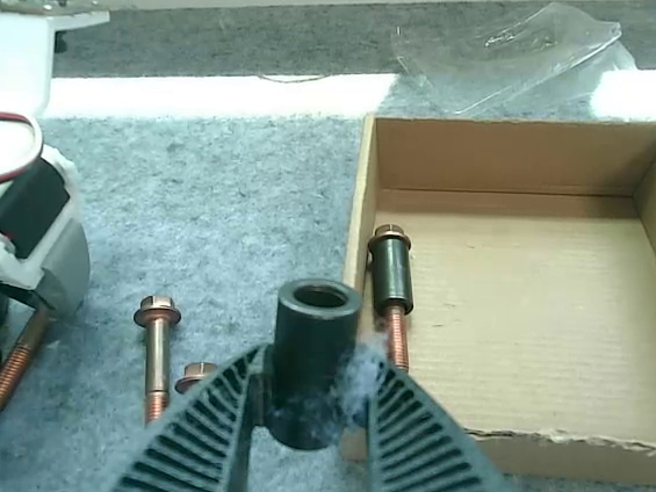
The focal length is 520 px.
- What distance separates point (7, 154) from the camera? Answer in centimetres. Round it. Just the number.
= 18
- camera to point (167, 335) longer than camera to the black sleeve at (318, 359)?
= yes
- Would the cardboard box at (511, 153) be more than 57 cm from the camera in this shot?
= no
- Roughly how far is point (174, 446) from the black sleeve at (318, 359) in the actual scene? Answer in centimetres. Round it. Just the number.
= 3
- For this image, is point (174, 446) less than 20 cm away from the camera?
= yes
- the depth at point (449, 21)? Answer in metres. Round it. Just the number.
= 0.41
